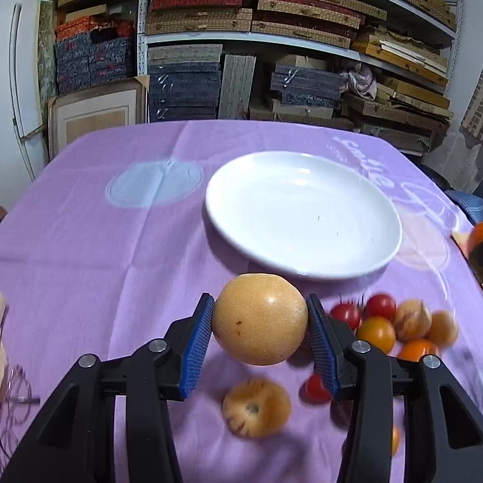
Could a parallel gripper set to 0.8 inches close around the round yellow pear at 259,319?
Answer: No.
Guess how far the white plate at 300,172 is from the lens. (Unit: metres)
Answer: 0.395 metres, roughly.
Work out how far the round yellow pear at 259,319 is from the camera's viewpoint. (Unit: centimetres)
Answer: Estimated at 9.6 centimetres.
